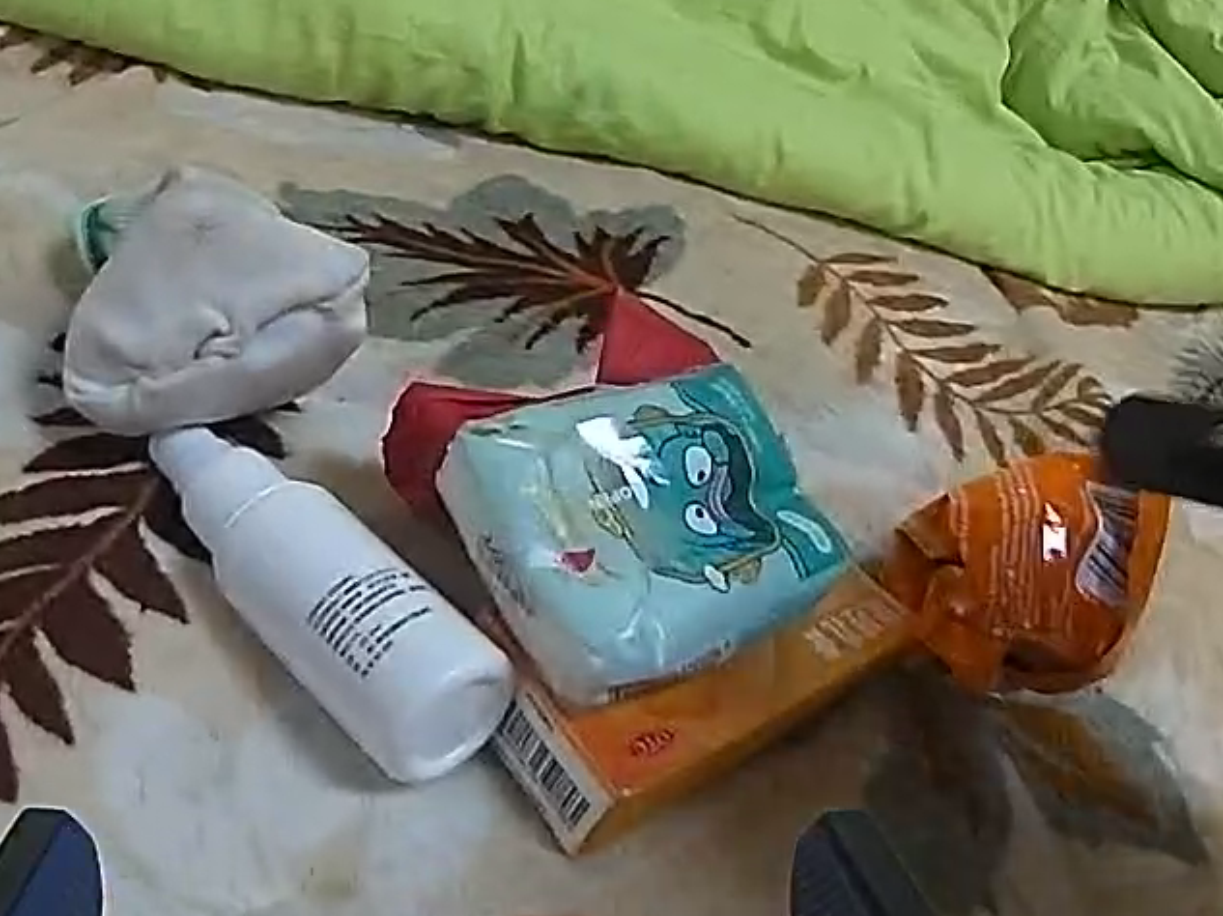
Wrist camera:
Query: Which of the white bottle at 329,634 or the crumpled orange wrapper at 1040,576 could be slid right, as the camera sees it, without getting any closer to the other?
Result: the crumpled orange wrapper
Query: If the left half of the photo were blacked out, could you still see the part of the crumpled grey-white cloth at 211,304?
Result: no
